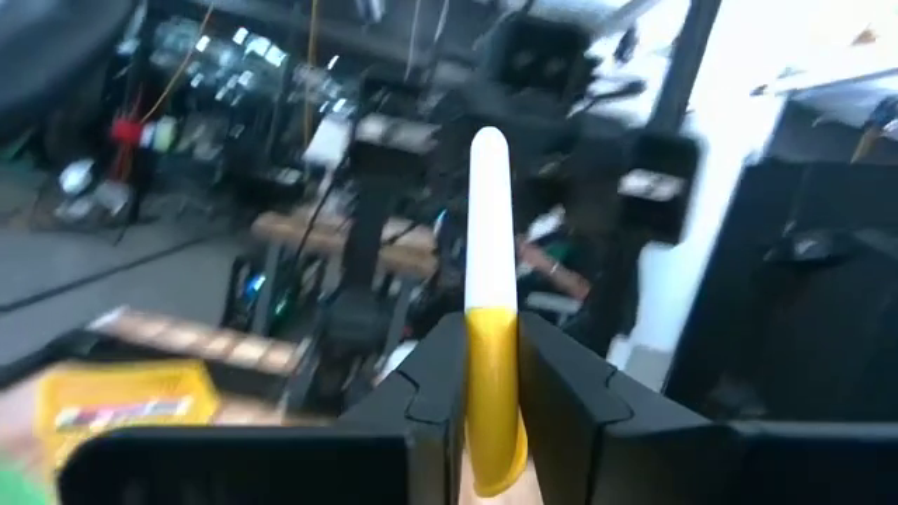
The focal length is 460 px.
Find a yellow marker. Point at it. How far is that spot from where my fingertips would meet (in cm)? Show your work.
Where the fingertips would meet: at (494, 336), depth ≈ 11.0 cm
Yellow marker: at (494, 422), depth ≈ 9.2 cm
Forward = object depth − fingertip depth = 9.2 − 11.0 = -1.8 cm
Right of the fingertips ≈ -0.1 cm
Down from the fingertips ≈ 1.5 cm
Straight-line distance = √(forward² + right² + down²) = √((-1.8)² + (-0.1)² + 1.5²) = 2.3 cm
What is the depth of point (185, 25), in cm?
404.9
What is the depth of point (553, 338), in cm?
9.0
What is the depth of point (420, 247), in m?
2.159
